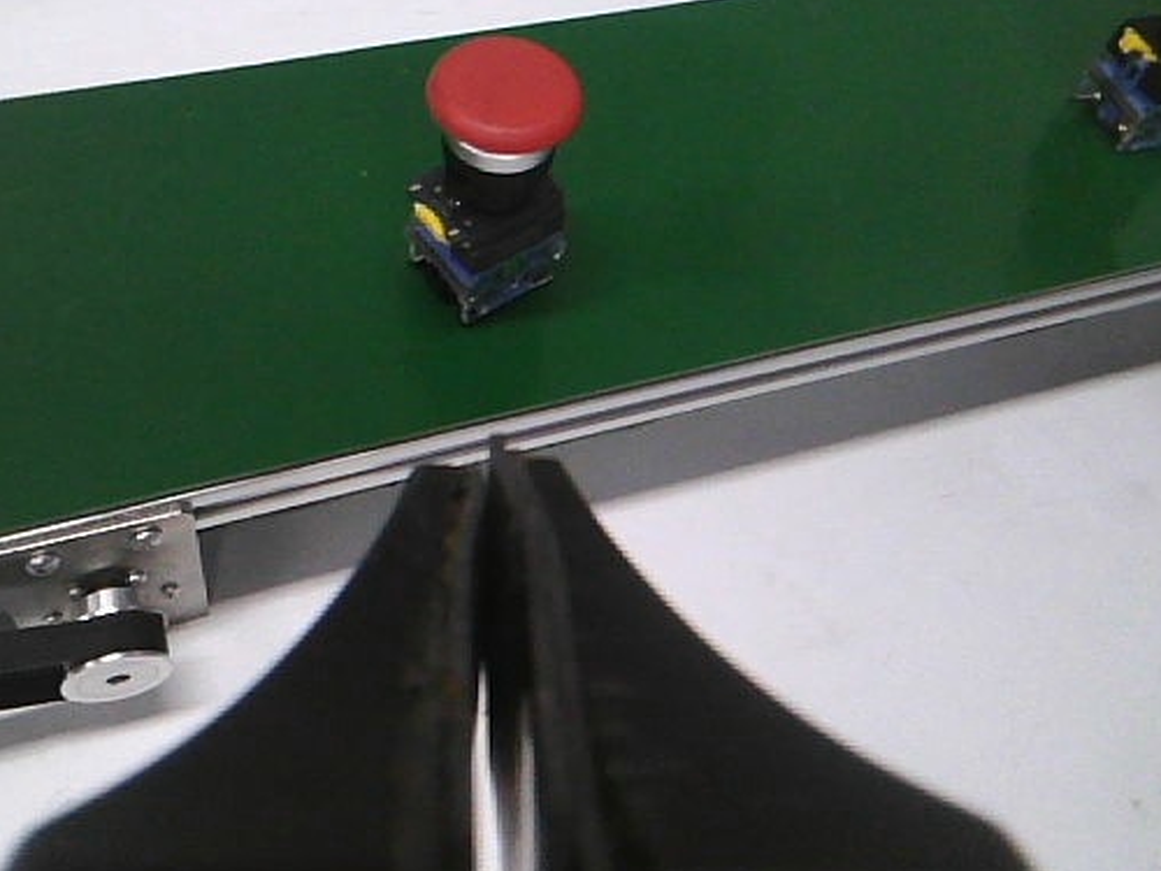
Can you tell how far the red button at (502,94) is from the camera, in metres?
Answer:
approx. 0.268 metres
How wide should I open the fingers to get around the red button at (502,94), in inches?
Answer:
approx. 1.4 inches
